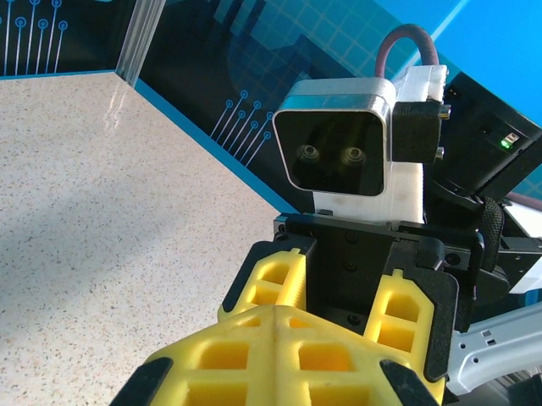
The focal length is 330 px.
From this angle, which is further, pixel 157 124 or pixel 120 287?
pixel 157 124

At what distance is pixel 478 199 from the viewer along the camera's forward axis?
19.6 cm

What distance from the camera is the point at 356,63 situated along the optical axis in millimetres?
602

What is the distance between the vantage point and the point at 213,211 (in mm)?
598

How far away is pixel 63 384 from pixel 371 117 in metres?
0.368

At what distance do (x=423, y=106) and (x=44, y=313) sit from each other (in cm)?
40.1

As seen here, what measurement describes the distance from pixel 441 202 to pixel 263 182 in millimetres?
590

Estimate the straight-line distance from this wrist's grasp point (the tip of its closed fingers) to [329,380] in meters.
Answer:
0.038

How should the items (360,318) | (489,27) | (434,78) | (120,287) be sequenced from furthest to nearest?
(489,27) → (120,287) → (360,318) → (434,78)

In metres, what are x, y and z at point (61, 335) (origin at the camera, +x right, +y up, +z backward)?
(-0.218, -0.138, -0.339)

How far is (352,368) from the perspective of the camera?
6.5 centimetres

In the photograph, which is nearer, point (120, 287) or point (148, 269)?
point (120, 287)

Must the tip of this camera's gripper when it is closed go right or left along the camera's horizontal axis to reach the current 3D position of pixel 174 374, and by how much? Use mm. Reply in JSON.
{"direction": "left", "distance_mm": 18}

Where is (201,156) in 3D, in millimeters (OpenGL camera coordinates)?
(-147, 98, -694)

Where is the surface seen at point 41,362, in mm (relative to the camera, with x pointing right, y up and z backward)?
(-222, -155, -315)

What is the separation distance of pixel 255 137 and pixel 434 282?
0.651m

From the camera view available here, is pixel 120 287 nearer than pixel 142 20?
Yes

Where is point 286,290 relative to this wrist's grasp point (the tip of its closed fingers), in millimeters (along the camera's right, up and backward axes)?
(5, 0, -34)

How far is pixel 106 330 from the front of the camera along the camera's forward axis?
36.5 cm

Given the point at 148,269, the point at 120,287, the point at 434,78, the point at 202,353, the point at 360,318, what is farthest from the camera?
the point at 148,269

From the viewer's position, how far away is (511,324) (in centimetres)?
36.5

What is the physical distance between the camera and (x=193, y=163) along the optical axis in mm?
661

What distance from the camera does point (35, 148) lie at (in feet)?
1.577

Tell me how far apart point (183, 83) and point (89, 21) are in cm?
21.0

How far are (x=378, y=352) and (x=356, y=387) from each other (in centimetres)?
1.1

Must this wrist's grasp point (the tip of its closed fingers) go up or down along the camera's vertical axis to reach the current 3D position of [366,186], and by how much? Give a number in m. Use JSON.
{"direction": "up", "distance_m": 0.041}

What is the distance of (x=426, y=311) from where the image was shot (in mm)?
110
